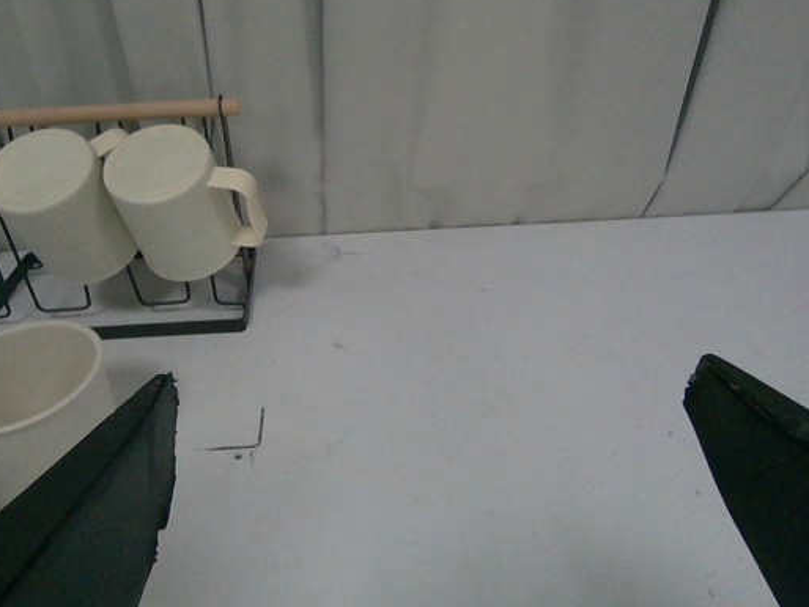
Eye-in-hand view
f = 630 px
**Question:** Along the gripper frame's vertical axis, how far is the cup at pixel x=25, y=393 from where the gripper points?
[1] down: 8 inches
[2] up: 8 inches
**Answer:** 1

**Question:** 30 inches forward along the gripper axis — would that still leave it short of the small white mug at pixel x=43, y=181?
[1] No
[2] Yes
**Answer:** 1

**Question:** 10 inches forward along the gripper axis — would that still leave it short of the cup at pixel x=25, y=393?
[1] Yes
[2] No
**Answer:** 2

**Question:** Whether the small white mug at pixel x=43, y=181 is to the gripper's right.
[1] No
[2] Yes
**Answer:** 1

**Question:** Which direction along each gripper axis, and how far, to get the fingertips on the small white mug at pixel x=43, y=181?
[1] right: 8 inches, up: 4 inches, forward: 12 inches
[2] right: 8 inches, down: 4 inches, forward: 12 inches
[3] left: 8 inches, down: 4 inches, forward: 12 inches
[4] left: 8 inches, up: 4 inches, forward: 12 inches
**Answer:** 3

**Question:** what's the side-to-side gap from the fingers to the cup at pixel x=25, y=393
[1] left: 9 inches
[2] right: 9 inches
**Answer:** 1

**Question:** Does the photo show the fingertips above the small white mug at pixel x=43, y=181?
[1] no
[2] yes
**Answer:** 1

